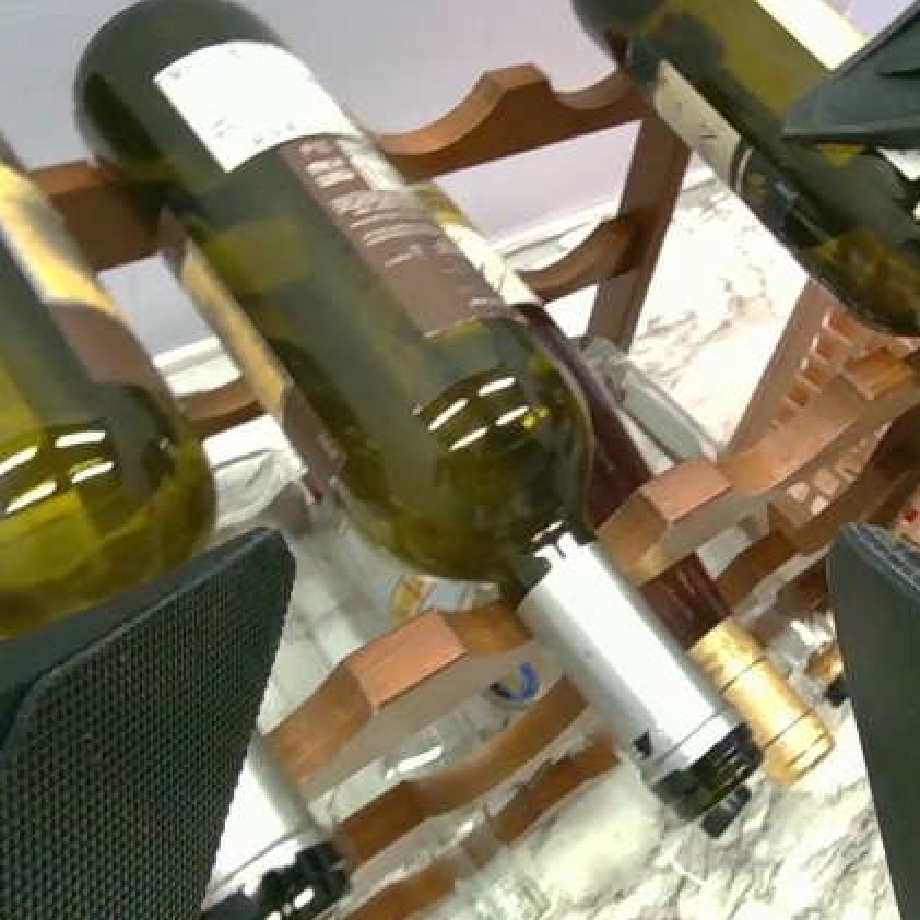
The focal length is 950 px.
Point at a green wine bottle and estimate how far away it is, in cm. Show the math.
Location: (372, 335)
Edges: (324, 482), (522, 328)
Span in pixels = sqrt((522 - 324)**2 + (482 - 328)**2) = 251 px
True span ~ 6.6 cm
Depth = focal length * true span / span in pixels = 950 * 6.6 / 251 = 25.0 cm
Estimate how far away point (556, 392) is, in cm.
25.2
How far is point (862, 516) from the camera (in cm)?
46.1
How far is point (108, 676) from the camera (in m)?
0.094
